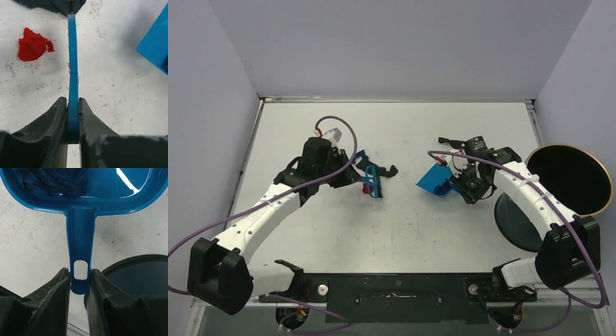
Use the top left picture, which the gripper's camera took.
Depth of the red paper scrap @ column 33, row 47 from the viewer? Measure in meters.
0.257 meters
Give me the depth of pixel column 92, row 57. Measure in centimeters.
33.8 centimeters
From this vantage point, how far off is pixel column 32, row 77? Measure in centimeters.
28.1 centimeters
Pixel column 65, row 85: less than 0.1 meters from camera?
nope
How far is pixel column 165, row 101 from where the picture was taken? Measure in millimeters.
498 millimeters
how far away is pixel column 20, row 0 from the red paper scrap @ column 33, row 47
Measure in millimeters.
69 millimeters
